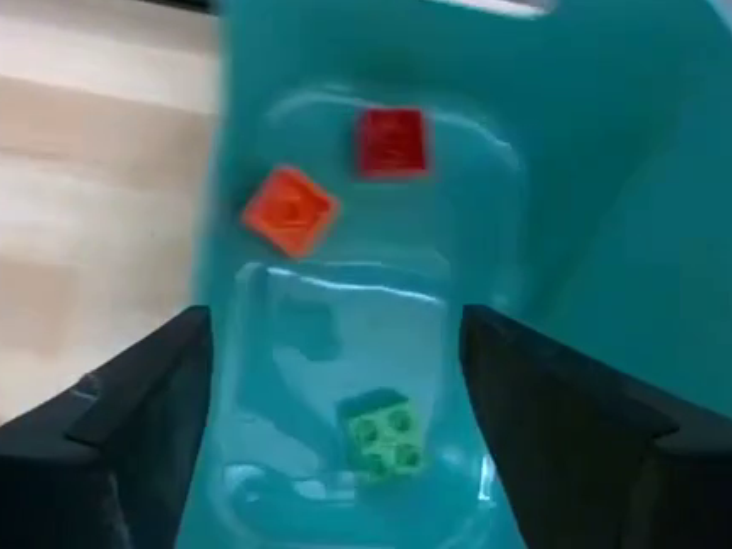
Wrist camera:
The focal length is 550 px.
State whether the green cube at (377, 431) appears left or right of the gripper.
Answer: Right.
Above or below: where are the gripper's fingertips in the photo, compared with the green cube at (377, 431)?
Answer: Above.
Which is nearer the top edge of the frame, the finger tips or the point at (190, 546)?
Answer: The finger tips.
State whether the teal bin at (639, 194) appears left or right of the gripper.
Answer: Right.
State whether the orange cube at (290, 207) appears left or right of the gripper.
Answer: Left.
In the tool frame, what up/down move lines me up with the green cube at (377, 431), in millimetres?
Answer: 129mm down.
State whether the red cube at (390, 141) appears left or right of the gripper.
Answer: Right.
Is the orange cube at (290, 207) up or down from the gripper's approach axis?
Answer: Down.
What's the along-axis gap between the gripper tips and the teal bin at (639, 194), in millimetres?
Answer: ~126mm.
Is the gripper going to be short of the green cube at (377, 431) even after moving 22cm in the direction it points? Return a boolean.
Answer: False
